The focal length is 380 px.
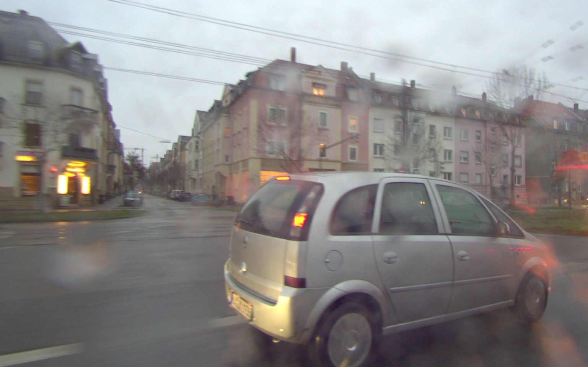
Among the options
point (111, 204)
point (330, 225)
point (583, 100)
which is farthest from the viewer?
point (111, 204)

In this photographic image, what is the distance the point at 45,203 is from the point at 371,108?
34853 millimetres

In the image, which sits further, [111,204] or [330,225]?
[111,204]

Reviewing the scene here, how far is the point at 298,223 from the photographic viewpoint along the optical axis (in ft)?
9.20

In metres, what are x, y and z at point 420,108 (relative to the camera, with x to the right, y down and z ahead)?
(17.05, -9.80, 49.38)

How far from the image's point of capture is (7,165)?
1298 inches

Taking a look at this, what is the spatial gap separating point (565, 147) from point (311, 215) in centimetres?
1838

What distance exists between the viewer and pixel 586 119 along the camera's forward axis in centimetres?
1580

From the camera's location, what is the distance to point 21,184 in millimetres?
33738

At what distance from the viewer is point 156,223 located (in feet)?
45.2

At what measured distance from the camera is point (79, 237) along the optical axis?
30.9 feet

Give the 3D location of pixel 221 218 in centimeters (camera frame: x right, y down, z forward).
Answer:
(-50, 24, 269)

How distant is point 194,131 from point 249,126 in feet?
136

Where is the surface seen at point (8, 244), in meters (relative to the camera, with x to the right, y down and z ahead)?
(-6.08, 1.25, 8.57)

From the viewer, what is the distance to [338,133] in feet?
144

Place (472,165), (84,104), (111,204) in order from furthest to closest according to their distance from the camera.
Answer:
(472,165) → (84,104) → (111,204)

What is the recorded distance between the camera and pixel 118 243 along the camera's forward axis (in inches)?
348

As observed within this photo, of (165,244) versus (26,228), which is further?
(26,228)

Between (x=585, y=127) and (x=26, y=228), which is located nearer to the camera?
(x=26, y=228)

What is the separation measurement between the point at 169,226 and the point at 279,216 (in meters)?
10.5

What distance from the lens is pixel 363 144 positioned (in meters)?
46.5

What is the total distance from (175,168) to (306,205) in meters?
67.0

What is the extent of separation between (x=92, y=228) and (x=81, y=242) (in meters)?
2.99
